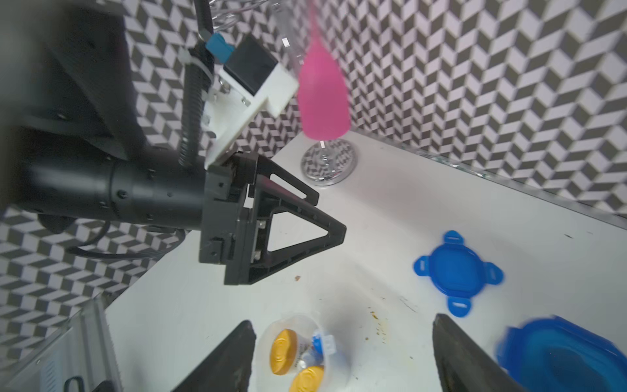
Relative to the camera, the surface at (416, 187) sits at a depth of 472mm.
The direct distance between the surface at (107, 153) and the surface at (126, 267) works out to 553mm.
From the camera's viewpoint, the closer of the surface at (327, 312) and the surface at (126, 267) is the surface at (327, 312).
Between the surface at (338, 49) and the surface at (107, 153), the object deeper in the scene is the surface at (338, 49).
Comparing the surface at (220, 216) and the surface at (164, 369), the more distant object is the surface at (164, 369).
